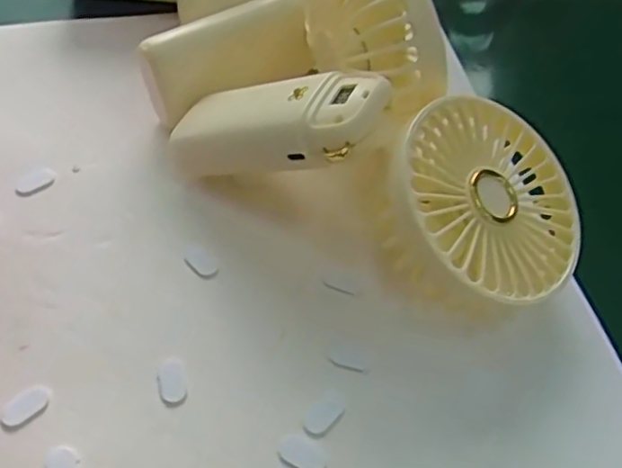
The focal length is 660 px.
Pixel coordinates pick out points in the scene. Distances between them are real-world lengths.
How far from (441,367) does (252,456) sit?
0.260 feet

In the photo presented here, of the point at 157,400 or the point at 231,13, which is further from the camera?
the point at 231,13

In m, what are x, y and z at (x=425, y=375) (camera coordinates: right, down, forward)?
(0.044, 0.054, 0.256)

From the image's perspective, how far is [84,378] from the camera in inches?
10.02

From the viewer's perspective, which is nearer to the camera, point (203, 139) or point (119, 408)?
point (119, 408)

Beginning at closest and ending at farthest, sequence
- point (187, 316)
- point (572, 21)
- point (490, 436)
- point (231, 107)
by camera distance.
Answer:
point (490, 436)
point (187, 316)
point (231, 107)
point (572, 21)

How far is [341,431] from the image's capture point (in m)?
0.25

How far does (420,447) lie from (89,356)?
0.431 feet

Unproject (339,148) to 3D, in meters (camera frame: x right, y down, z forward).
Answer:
(0.011, -0.032, 0.254)

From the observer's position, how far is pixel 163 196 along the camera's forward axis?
1.028 feet

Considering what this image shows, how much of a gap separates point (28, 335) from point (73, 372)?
0.087 ft

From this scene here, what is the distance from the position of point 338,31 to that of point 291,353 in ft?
0.46

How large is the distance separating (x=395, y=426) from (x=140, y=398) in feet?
0.32

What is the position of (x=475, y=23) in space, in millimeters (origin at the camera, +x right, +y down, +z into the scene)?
(140, -178, 562)

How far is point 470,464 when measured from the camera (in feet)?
0.79

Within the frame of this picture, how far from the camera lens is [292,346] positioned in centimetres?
26.7

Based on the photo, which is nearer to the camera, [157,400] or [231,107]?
[157,400]

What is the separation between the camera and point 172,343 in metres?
0.27

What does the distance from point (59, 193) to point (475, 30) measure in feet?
1.30

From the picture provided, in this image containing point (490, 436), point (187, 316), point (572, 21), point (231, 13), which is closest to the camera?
point (490, 436)

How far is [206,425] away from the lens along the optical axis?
0.25 meters

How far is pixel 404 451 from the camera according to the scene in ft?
0.79

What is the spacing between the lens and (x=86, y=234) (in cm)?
29.6
